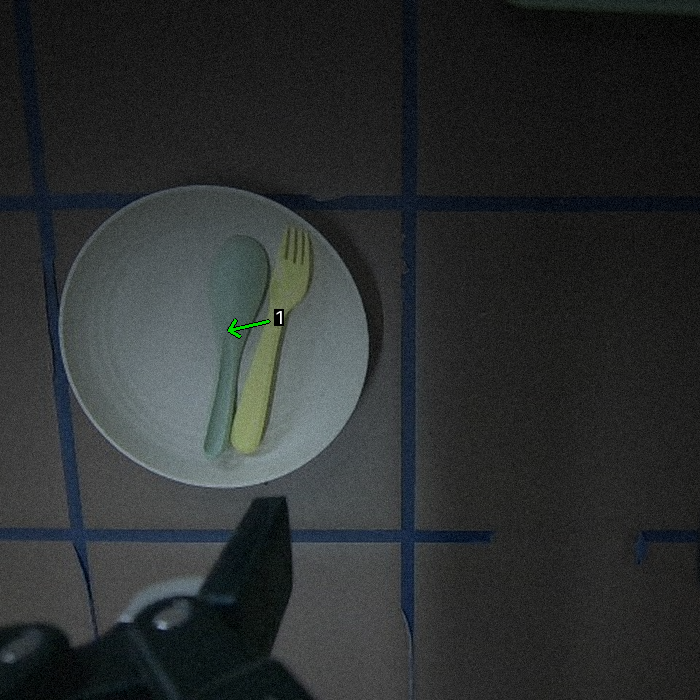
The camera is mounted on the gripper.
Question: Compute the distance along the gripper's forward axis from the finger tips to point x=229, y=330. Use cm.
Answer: 29.1

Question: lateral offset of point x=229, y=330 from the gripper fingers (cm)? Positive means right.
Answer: -15.9

